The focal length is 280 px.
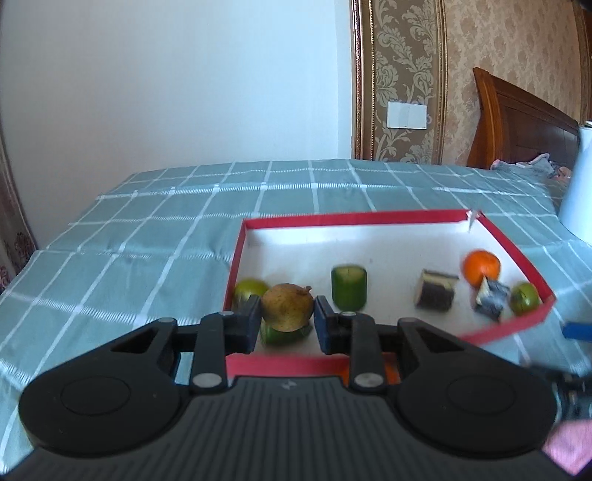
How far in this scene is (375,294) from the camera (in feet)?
0.812

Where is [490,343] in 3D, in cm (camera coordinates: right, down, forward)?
(17.7, 9.6, 18.0)

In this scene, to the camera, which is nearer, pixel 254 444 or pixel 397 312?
pixel 254 444

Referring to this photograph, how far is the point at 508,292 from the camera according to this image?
0.188 m

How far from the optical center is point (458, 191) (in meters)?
0.472

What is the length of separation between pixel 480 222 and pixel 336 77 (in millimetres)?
688

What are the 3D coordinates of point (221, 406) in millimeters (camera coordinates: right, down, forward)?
(-15, 38, 51)

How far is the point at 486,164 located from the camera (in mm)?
914

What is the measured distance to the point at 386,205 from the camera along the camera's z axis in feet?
1.379

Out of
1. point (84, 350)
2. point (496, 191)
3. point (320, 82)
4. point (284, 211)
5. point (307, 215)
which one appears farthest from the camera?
point (320, 82)

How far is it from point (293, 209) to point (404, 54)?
2.375ft

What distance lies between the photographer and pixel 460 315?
214mm

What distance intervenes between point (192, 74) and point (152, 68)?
0.130 metres

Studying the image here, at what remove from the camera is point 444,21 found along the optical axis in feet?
2.163

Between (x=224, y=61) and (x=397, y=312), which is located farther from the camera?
(x=224, y=61)

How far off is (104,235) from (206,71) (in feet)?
1.902

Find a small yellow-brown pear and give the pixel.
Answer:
(287, 306)

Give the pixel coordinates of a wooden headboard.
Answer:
[518,122]

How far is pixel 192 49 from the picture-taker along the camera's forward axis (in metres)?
0.639

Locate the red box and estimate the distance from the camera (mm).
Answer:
[514, 255], 243 mm
